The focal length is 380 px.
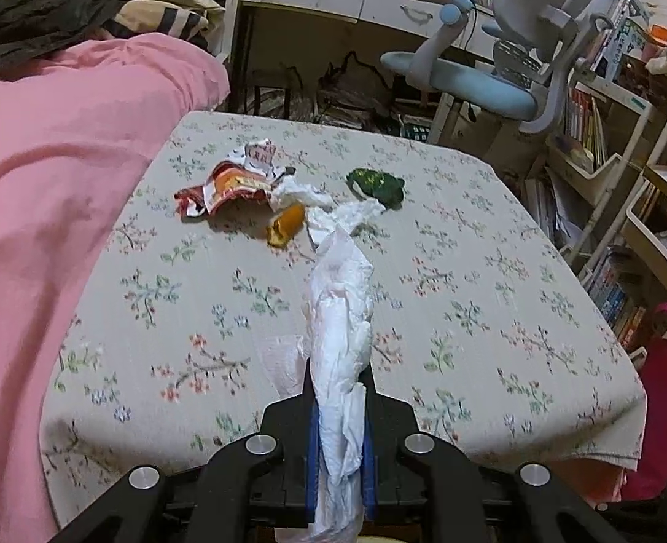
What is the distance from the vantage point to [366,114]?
1614 millimetres

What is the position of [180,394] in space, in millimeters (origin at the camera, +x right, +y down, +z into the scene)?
(-86, 69, 194)

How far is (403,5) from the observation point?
1.09 meters

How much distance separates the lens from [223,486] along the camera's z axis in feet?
0.21

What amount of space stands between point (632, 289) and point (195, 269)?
41.70 inches

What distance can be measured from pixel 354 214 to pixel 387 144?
0.25 meters

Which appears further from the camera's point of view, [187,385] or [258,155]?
[258,155]

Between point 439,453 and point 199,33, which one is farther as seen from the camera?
point 199,33

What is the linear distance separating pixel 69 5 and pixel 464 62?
137.2 centimetres

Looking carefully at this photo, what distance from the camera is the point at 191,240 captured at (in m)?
0.30

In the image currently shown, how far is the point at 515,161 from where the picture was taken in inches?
42.78

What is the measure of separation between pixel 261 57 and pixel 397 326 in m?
1.72

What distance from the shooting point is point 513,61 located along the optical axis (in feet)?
2.36

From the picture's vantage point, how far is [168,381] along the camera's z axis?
0.650ft

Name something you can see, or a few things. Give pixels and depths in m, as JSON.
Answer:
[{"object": "tabletop", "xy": [489, 306], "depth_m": 0.321}]

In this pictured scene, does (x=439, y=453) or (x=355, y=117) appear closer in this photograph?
(x=439, y=453)

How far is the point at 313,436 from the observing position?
0.08 metres

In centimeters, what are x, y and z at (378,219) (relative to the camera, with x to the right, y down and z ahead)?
(4.8, -5.5, 39.6)
